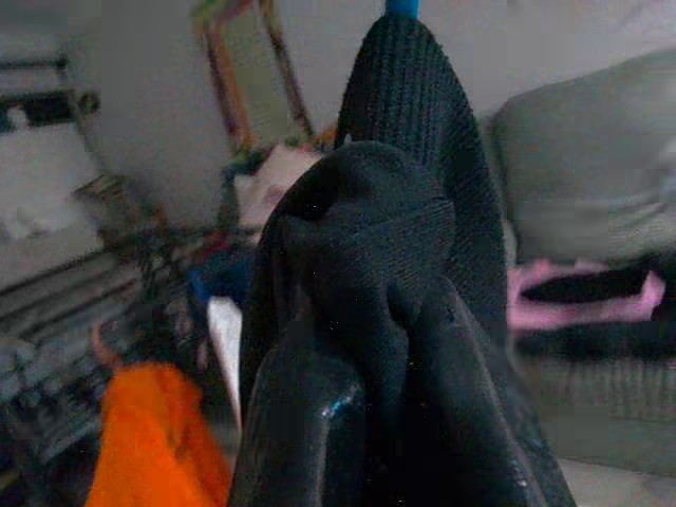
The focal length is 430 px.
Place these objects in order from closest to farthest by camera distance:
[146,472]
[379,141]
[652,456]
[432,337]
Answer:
[432,337], [379,141], [146,472], [652,456]

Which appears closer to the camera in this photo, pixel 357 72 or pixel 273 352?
pixel 273 352

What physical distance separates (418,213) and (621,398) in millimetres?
970

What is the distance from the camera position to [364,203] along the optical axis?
0.070 meters

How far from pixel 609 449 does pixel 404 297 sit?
110.9cm

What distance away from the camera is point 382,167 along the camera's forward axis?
0.076 metres

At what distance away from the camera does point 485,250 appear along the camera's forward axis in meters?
0.114

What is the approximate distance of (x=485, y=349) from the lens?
0.211 ft

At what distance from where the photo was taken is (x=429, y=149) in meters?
0.103

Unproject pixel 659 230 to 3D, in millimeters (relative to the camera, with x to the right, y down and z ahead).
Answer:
(828, -57, 1097)

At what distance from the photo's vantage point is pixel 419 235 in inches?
2.74

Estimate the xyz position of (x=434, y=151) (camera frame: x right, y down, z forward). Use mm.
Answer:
(23, -25, 105)

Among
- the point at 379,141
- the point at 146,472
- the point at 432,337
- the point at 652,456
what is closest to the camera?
the point at 432,337

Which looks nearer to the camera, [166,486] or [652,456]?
[166,486]

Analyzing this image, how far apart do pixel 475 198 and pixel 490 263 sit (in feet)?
0.059

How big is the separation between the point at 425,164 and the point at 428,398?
2.41 inches

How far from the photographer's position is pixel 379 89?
10.5 centimetres

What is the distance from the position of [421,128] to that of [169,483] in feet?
2.250

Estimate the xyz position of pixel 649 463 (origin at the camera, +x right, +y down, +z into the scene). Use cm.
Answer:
(65.2, 44.6, 89.7)

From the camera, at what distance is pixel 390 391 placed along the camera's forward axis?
61 millimetres

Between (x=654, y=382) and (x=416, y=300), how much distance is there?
95.3 cm

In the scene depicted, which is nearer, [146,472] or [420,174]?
[420,174]

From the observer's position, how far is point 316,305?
6.5cm
